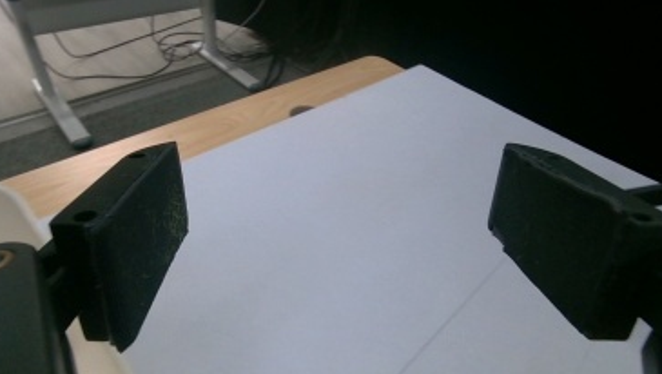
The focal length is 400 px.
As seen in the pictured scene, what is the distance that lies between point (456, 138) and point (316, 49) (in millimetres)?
1548

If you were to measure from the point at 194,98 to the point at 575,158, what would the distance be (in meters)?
1.637

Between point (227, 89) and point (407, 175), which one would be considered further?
point (227, 89)

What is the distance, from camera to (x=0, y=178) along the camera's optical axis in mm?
1278

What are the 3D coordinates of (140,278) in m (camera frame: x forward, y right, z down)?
(0.078, -0.039, 0.019)

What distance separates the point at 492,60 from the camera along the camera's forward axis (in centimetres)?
129.4

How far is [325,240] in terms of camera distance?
0.367m

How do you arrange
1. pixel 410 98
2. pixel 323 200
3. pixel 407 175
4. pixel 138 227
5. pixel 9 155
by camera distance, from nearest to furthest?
pixel 138 227, pixel 323 200, pixel 407 175, pixel 410 98, pixel 9 155

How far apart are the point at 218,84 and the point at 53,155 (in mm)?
808

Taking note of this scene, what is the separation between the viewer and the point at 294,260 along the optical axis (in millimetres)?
344

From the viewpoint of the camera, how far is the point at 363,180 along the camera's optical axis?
1.442ft

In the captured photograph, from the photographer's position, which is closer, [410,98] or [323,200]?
[323,200]

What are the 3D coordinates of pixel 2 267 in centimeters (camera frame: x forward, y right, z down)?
(5.8, -5.1, 1.3)

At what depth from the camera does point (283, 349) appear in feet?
0.925

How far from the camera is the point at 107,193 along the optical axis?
75mm

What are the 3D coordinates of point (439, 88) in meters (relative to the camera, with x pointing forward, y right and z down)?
(0.642, 0.173, -0.158)

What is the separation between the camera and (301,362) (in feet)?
0.909

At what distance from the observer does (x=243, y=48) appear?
88.09 inches

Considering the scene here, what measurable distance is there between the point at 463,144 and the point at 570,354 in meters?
0.284

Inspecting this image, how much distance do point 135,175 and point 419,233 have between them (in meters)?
0.341

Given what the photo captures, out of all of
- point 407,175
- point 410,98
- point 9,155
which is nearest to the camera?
point 407,175

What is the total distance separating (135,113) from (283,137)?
143.5cm

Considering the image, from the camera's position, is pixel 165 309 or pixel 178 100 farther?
pixel 178 100
